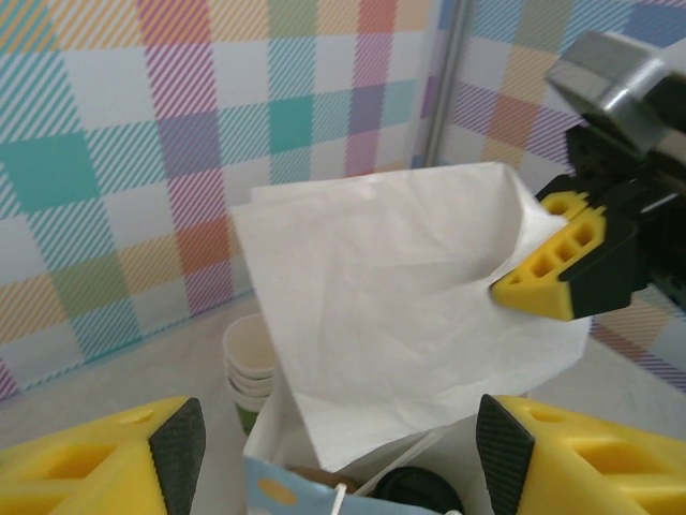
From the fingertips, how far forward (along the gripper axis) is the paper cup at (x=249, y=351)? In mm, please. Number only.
325
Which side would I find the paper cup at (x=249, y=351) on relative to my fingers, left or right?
left
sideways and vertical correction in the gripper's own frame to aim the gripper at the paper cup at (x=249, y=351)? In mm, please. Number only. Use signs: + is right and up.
[-102, -239]
